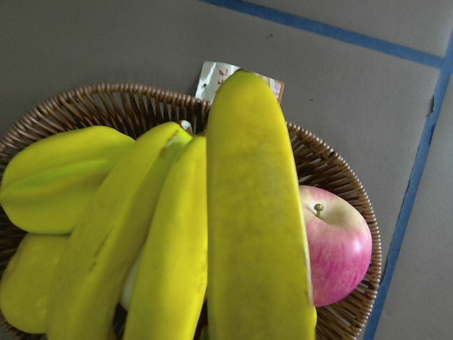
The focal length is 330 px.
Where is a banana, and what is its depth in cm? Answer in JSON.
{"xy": [260, 299], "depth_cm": 7.8}
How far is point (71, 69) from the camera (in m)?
0.277
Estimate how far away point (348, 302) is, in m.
0.265
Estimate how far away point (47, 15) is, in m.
0.273
